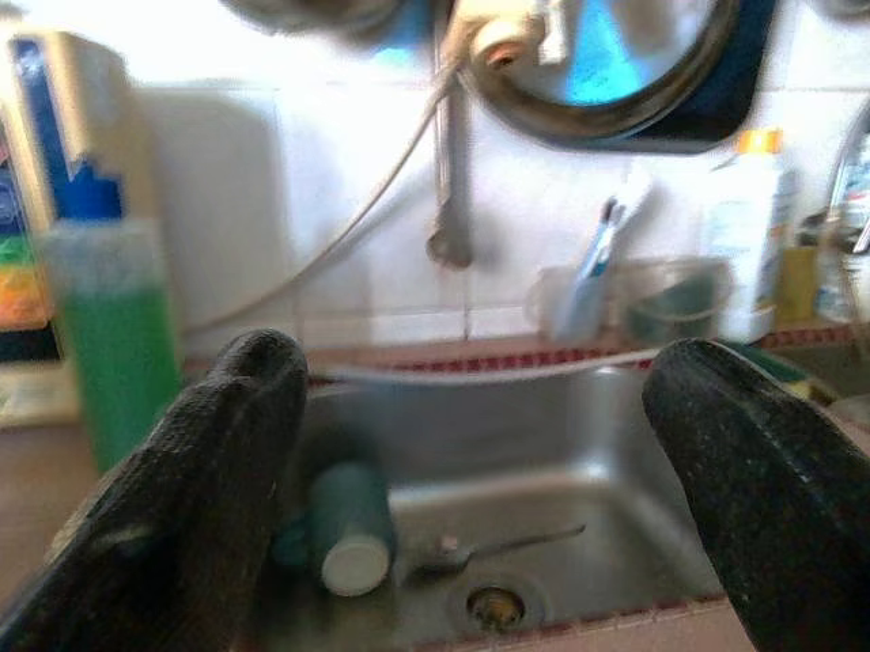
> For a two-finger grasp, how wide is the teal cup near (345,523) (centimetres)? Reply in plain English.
The estimated width of the teal cup near (345,523) is 7.4 cm.
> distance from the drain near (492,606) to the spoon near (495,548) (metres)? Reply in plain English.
A string stretched from the drain near (492,606) to the spoon near (495,548) would measure 0.067 m.
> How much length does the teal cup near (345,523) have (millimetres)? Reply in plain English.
The longest visible dimension of the teal cup near (345,523) is 118 mm.
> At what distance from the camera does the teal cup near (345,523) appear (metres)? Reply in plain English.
The camera is separated from the teal cup near (345,523) by 0.465 m.
